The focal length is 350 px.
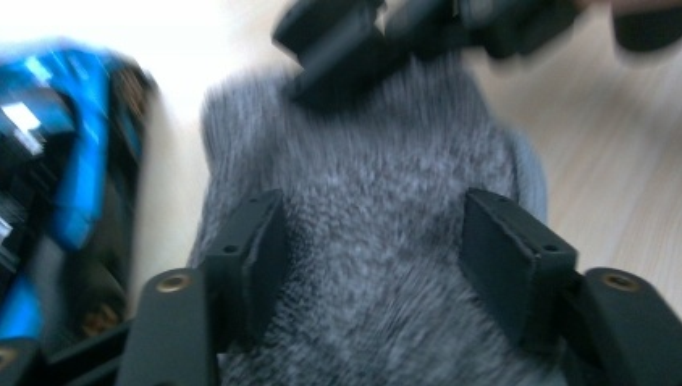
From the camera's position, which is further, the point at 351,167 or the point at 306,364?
the point at 351,167

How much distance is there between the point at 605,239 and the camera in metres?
0.130

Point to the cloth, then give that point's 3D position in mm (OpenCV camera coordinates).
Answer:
(370, 201), at (8, 2, 98)

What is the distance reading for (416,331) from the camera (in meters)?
0.082

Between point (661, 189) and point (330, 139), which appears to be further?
point (661, 189)

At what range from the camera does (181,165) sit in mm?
138

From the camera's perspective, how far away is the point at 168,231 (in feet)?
0.411

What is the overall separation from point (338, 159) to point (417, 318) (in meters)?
0.049

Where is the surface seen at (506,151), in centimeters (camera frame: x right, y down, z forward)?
(5.3, -1.3, 11.1)

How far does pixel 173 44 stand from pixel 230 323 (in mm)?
156

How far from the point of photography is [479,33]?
83mm

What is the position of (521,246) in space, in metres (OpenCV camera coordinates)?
(0.034, 0.010, 0.067)

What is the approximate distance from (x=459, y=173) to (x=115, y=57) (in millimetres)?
138

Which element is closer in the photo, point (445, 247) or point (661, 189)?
point (445, 247)

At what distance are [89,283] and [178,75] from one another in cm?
10.2

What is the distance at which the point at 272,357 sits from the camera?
7.8cm

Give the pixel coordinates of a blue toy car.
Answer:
(55,162)

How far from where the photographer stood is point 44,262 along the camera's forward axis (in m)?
0.092

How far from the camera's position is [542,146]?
0.489 ft
